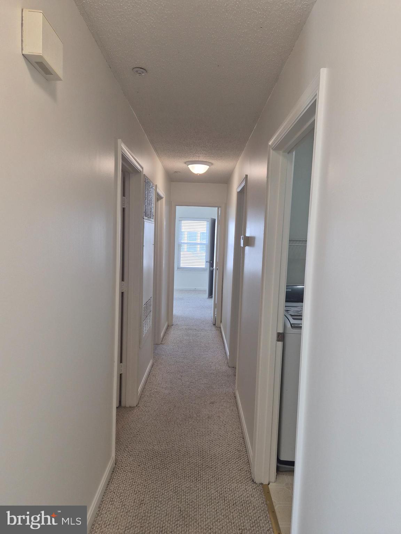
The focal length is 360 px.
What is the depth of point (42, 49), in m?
1.072
